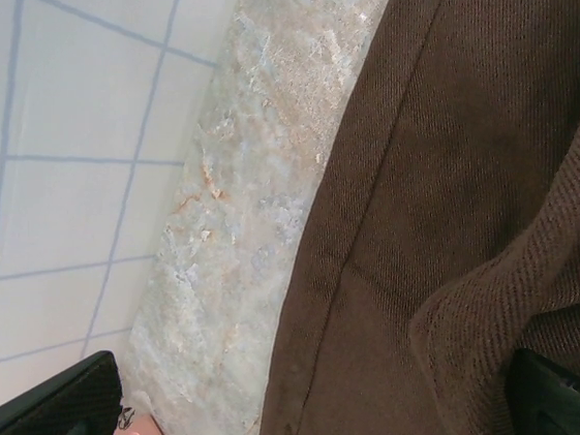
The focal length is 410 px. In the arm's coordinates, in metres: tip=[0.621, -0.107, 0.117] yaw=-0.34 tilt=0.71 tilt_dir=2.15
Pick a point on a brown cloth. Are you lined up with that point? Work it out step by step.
Brown cloth: at (471, 232)
Where the gripper would land if lowered straight down: (442, 296)
Offset right in the picture ≈ 0.012 m
Offset up in the picture ≈ 0.028 m
Picture right, in the arm's axes = (cos(yaw), sin(yaw)) = (cos(-0.34), sin(-0.34)) = (0.943, -0.333)
Picture up, in the arm's axes = (-sin(yaw), cos(yaw)) = (0.333, 0.943)
Move = offset right × picture right + offset up × picture up = 0.012 × (0.943, -0.333) + 0.028 × (0.333, 0.943) = (0.021, 0.022) m
Target = tip + move = (0.621, -0.107) + (0.021, 0.022) = (0.642, -0.085) m
Length of the move = √(0.021² + 0.022²) = 0.030 m
Lined up (within 0.02 m)? 0.030 ≥ 0.02, so no
